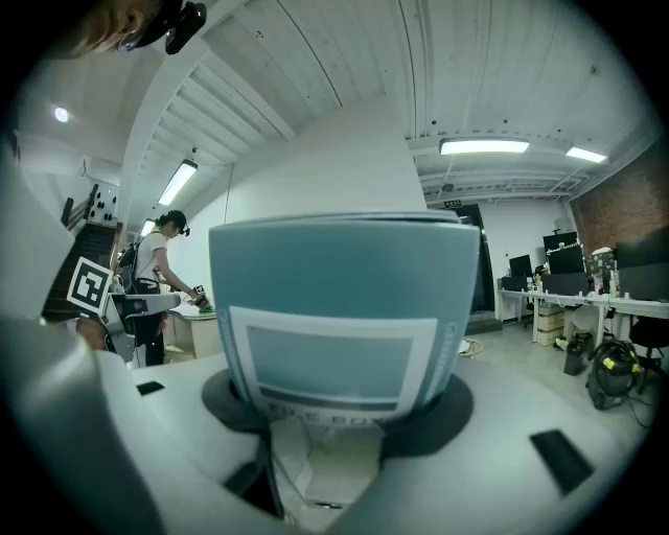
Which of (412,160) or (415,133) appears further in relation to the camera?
(415,133)

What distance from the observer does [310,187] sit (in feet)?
3.746

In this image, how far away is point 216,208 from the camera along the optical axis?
165.0 cm

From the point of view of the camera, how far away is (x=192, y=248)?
5.961ft

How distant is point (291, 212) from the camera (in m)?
1.187

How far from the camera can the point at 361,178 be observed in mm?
996

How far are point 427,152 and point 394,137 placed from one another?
0.984 m

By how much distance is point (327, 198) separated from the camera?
3.534 feet

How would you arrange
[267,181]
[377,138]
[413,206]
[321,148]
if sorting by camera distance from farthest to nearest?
[267,181] → [321,148] → [377,138] → [413,206]

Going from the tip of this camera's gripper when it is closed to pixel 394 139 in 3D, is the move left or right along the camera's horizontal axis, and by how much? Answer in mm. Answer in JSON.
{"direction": "right", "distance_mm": 445}

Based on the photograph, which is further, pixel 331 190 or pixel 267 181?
pixel 267 181

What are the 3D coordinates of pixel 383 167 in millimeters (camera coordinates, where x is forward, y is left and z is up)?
(944, -330, 666)

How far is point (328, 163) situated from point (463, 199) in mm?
3036

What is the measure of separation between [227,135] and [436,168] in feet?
8.987

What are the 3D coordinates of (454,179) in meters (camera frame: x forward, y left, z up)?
(2.053, -1.988, 1.442)

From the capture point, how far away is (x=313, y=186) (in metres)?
1.136

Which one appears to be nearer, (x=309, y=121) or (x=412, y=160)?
(x=412, y=160)

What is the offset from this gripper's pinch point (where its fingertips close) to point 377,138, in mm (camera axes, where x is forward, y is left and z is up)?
(869, -334, 1014)

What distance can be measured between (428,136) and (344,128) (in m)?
1.190

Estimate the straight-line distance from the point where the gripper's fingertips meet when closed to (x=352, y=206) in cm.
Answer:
100.8

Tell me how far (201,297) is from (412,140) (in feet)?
8.758

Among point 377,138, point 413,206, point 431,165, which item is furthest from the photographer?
point 431,165

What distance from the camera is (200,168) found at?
59.53 inches

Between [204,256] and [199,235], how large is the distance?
15.80 inches

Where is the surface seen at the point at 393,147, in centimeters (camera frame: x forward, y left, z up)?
(92.7, -41.9, 83.7)

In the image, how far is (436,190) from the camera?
94.93 inches
